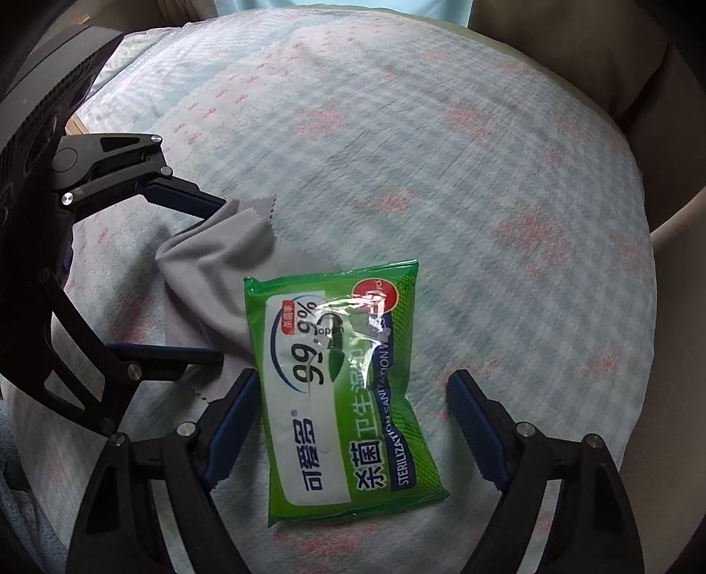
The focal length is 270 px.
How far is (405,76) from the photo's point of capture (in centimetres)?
18.9

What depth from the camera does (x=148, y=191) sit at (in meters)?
0.102

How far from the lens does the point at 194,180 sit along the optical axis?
0.161 m

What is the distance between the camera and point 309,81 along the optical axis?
193 millimetres

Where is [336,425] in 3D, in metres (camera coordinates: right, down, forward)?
(-0.006, 0.040, 0.081)

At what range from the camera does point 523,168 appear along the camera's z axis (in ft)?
0.493

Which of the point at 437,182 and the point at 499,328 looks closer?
the point at 499,328

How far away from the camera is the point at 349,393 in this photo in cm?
8.4

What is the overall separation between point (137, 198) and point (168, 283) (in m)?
0.127

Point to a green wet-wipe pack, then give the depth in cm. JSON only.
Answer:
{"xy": [339, 397], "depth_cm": 8.4}

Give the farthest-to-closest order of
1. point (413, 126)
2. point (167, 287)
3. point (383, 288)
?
point (413, 126), point (167, 287), point (383, 288)

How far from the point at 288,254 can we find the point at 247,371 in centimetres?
6.5

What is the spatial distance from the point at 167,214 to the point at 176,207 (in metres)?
0.044

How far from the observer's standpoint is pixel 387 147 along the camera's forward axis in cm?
15.7

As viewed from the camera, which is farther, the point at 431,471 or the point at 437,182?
the point at 437,182

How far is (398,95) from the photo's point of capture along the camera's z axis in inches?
7.03

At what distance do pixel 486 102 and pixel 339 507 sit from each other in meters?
0.304

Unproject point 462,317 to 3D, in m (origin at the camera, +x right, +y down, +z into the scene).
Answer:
(0.052, 0.007, 0.123)

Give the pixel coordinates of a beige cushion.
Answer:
[569,39]
